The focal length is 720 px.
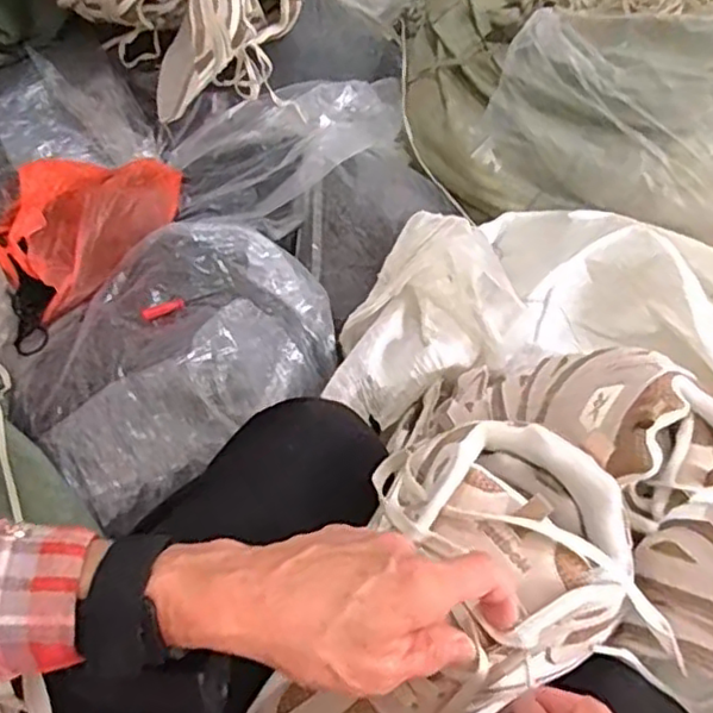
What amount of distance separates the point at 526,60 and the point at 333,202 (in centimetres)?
35.8

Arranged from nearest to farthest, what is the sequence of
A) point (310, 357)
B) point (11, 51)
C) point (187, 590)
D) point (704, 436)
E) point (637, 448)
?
point (187, 590), point (637, 448), point (704, 436), point (310, 357), point (11, 51)

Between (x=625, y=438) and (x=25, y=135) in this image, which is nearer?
(x=625, y=438)

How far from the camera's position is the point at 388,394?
2.694 feet

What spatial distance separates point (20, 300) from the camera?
2.879 ft

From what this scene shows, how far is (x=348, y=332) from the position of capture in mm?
891

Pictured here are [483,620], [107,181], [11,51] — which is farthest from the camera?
[11,51]

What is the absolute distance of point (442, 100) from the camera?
109.7cm

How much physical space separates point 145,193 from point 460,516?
2.346ft

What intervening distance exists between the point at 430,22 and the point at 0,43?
0.690 meters

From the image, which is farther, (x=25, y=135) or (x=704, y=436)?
(x=25, y=135)

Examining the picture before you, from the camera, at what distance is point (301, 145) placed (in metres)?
0.992

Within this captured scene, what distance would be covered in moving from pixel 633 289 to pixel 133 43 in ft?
2.571

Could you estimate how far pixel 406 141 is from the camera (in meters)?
1.125

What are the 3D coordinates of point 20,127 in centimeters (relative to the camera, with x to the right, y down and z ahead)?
(-48.3, -32.8, 97.3)

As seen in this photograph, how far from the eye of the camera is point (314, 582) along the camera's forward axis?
309 millimetres

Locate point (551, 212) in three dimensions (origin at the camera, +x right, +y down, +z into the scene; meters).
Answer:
(0.270, -0.202, 1.013)

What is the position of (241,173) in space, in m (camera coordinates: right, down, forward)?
(-0.166, -0.263, 1.001)

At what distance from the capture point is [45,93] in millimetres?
1014

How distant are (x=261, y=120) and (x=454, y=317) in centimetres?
43.3

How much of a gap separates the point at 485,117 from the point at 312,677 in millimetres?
879

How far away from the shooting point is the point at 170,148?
3.403ft

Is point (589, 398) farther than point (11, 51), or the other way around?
point (11, 51)
